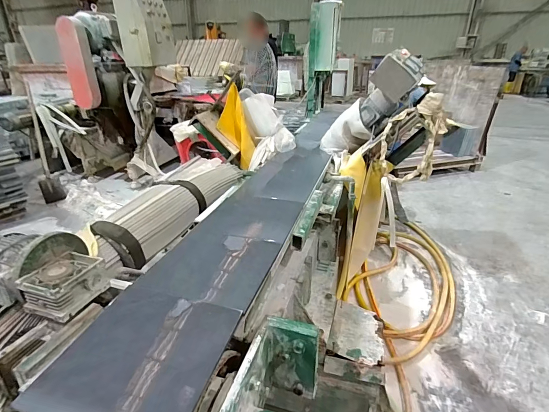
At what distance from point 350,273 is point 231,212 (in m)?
1.00

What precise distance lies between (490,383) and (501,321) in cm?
46.2

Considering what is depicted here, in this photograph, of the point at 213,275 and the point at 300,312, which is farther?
the point at 300,312

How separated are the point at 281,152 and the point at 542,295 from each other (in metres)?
1.79

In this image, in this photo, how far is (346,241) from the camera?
5.821ft

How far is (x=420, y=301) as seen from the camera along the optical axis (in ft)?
6.23

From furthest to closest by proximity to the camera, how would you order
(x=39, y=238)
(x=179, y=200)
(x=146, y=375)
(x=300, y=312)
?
(x=179, y=200), (x=300, y=312), (x=39, y=238), (x=146, y=375)

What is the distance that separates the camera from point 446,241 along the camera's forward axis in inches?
99.54

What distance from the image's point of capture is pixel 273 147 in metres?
1.88

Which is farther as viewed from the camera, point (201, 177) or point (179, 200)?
point (201, 177)

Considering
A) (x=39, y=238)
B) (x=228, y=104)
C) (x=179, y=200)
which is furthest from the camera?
(x=228, y=104)

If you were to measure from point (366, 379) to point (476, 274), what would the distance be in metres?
1.49

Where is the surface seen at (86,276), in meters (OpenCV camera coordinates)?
(-0.463, 0.174, 0.811)

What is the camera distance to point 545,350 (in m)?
1.63

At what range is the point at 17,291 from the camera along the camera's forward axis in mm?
783

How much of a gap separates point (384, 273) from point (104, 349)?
181.2 centimetres

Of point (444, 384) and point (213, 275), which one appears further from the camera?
point (444, 384)

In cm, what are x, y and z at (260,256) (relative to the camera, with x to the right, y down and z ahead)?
(-4.2, 14.9, 97.5)

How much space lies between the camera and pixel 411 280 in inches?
81.68

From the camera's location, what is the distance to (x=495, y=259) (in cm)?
229.5

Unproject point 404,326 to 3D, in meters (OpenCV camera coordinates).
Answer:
(0.676, 0.627, 1.709)

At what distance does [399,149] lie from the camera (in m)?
1.65

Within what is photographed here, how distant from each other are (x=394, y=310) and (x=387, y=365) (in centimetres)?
38.6
